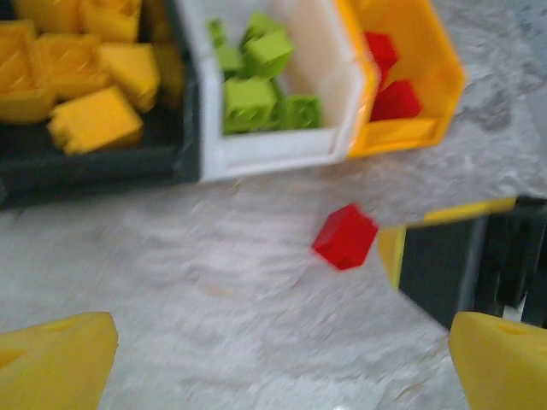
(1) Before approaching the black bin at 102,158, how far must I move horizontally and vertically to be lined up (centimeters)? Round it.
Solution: left 10, up 2
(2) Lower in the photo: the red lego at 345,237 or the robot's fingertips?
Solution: the robot's fingertips
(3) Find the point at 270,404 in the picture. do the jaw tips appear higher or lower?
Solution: higher
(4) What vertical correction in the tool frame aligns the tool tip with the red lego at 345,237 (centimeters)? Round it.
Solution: down 6
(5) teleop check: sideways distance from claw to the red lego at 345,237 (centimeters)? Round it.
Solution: right 5
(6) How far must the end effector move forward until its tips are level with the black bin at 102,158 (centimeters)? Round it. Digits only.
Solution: 11
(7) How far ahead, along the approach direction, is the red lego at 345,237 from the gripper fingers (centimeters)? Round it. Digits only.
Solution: 15
